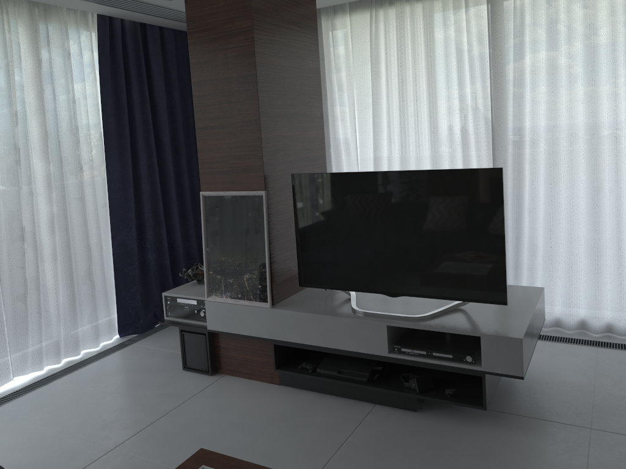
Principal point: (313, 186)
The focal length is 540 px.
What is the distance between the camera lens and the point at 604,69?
3600 millimetres

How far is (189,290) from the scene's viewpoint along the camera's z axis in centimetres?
373

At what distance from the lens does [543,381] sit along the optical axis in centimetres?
314

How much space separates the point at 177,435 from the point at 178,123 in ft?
9.29

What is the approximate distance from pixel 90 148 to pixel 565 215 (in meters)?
3.52

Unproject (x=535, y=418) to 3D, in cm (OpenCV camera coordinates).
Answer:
(114, 119, 275)

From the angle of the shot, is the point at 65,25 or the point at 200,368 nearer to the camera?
the point at 200,368

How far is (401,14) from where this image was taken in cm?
419

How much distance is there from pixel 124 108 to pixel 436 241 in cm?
278

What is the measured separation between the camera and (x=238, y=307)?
10.9 ft

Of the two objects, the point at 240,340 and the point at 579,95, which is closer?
the point at 240,340

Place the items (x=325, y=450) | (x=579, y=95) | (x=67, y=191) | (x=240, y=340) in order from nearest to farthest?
(x=325, y=450), (x=240, y=340), (x=579, y=95), (x=67, y=191)

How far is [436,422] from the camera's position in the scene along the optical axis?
9.12 feet

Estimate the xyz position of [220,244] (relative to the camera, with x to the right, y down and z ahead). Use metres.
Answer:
(-0.58, 0.37, 3.39)

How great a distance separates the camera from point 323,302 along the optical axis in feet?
10.7

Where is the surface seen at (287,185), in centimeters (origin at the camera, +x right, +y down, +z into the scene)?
(-16, -1, 342)

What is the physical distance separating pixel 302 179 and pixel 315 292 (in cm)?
77

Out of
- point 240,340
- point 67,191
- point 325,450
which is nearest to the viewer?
point 325,450

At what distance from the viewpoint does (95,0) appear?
375cm

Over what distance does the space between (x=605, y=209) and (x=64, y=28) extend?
402 cm

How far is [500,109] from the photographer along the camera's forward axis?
390cm

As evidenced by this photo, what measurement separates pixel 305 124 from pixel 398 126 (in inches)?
40.9

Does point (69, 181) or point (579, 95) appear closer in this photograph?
point (579, 95)
